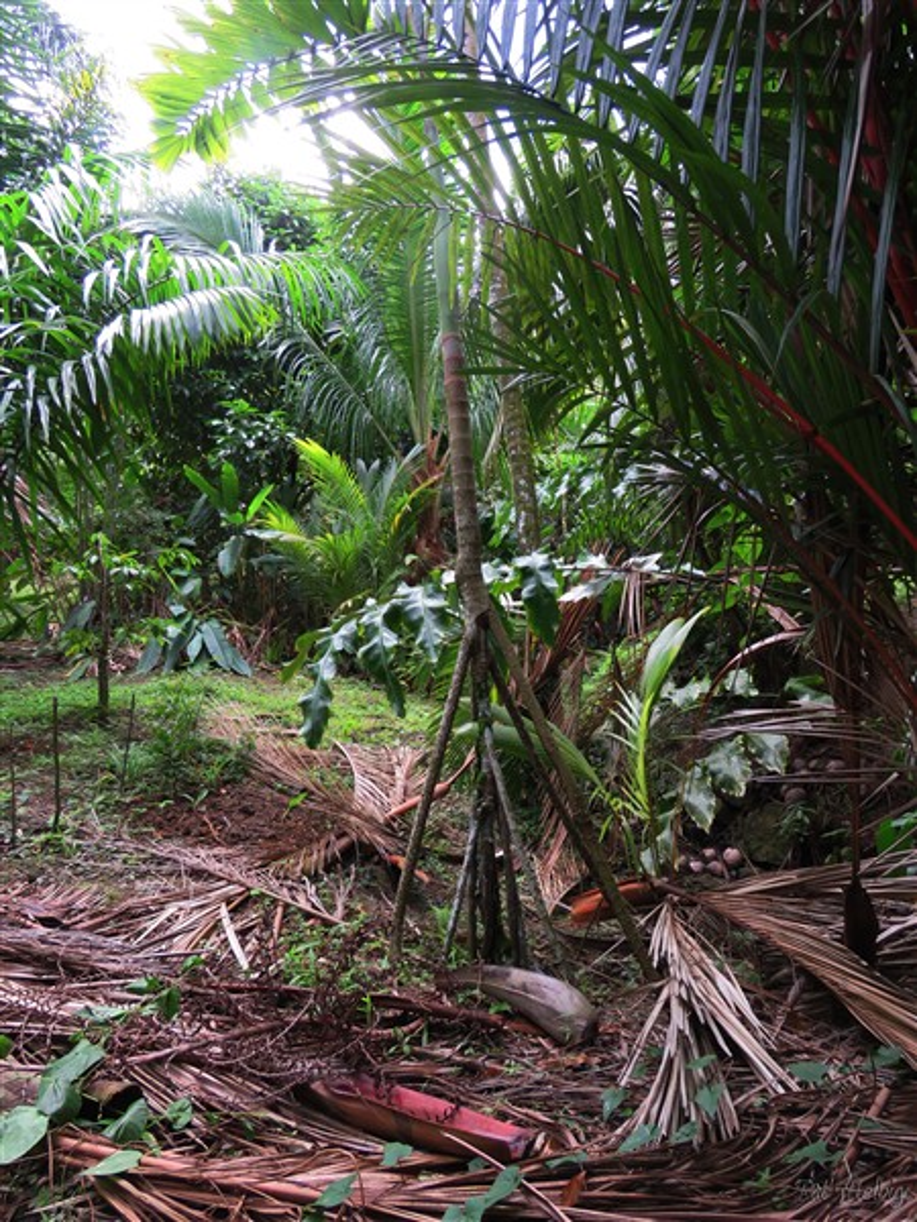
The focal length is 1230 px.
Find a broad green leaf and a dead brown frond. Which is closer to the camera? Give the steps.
Broad green leaf: pixel (382, 654), depth ≈ 391.1 cm
Dead brown frond: pixel (697, 1037), depth ≈ 314.7 cm
Compare the depths: 314.7 < 391.1
Closer: dead brown frond
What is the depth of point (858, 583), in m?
3.08
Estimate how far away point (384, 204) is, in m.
3.68
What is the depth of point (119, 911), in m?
4.10
